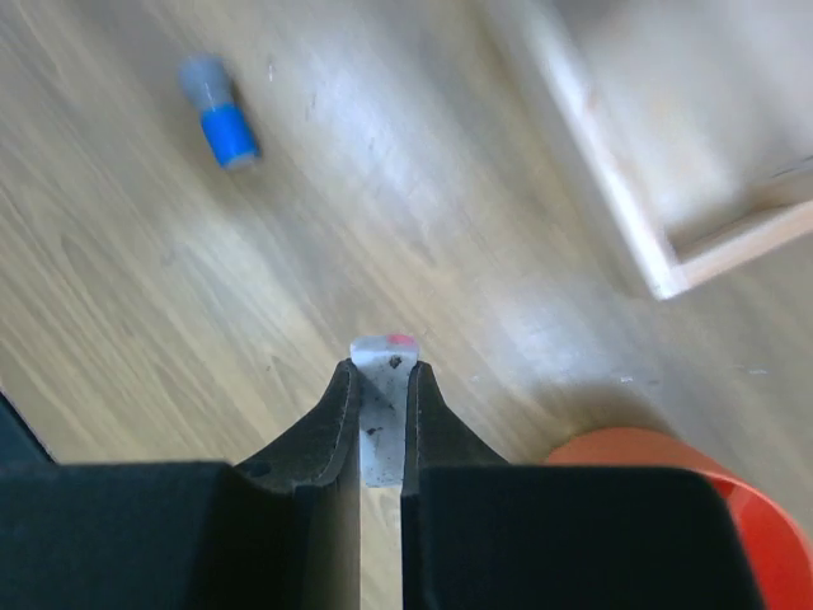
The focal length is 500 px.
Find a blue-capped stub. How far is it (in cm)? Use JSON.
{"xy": [224, 123], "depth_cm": 31.6}
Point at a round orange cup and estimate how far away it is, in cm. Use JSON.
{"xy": [775, 543], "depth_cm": 27.7}
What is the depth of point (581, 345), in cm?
34.3
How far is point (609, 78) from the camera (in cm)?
32.3
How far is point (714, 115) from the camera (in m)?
0.32
